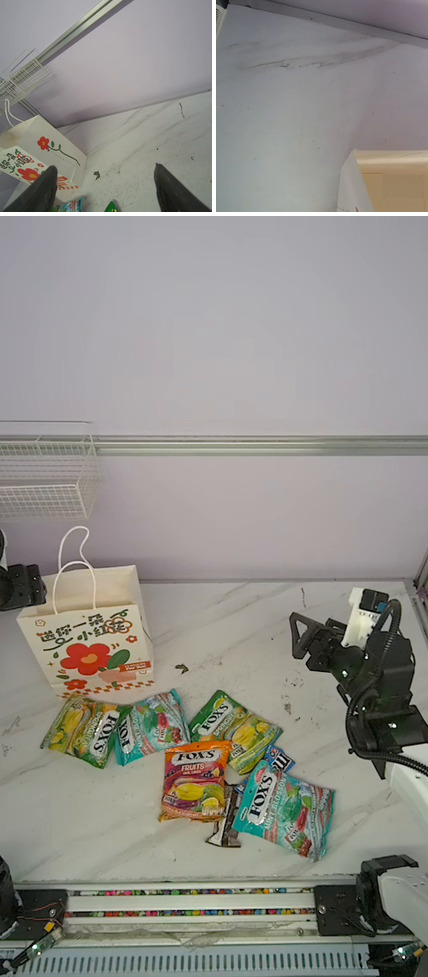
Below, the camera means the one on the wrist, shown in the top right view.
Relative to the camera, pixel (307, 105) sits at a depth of 40.4 centimetres.
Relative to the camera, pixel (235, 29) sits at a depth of 45.5 centimetres.
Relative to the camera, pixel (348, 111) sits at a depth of 39.5 centimetres.
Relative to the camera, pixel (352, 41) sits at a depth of 43.7 centimetres.
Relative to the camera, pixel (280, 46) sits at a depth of 44.1 centimetres.
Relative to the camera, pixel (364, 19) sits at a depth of 45.2 centimetres.
